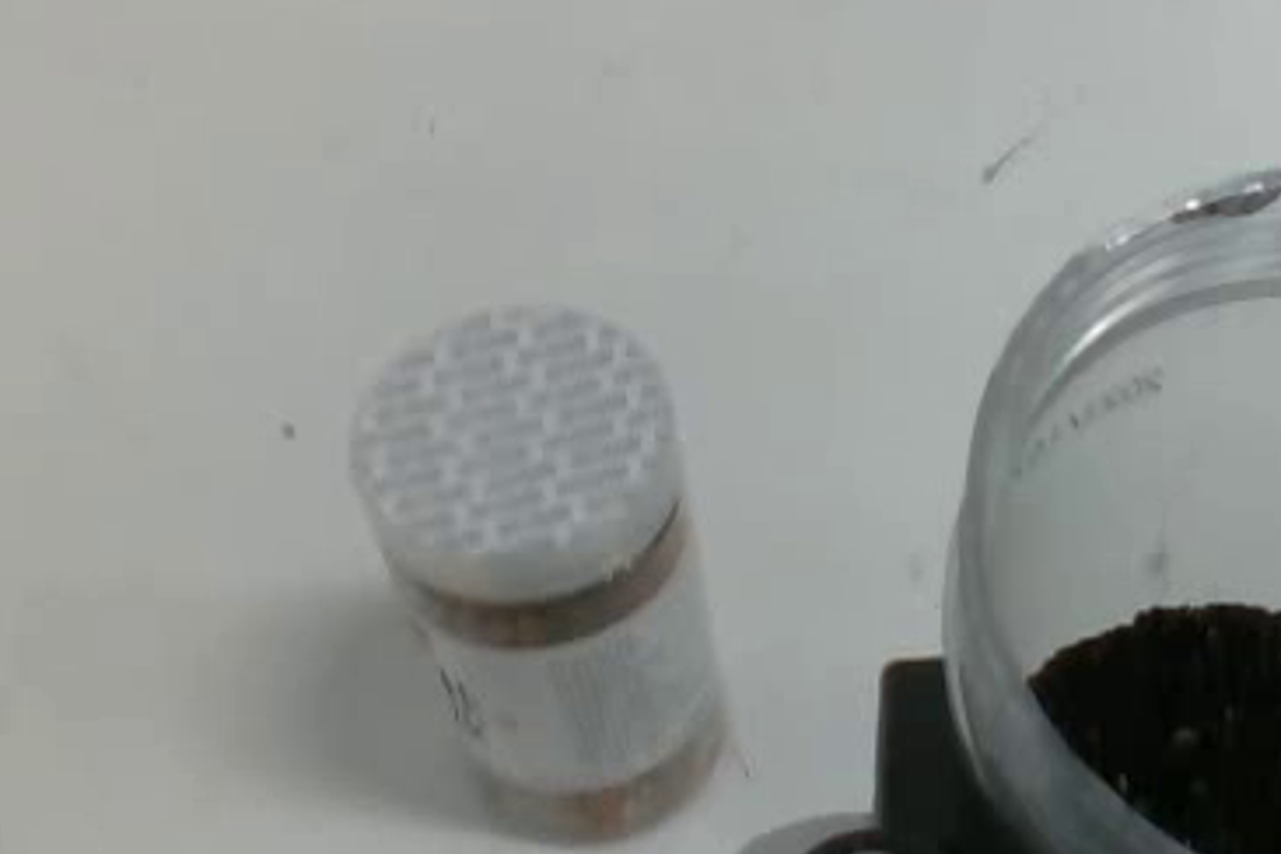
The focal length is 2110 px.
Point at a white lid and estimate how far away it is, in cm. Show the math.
Position in the image: (512, 446)
Edge pixels: (359, 486), (672, 423)
Span in pixels = √((672 - 359)² + (486 - 423)²) = 319 px
True span ≈ 6.1 cm
Depth = focal length · true span / span in pixels = 2110 · 6.1 / 319 = 40.3 cm
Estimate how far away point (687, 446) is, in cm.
56.5
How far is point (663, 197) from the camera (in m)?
0.618
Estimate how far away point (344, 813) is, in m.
0.502
